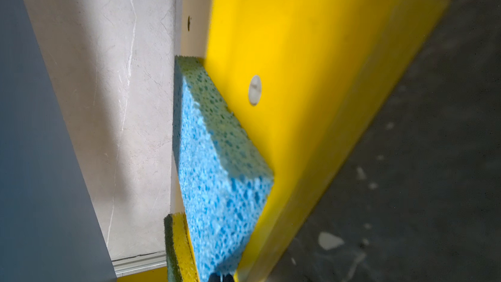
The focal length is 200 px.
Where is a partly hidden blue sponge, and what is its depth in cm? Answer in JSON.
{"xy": [215, 173], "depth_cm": 7.4}
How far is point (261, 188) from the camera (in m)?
0.067
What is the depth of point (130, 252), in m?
0.736
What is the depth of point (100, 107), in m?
0.381
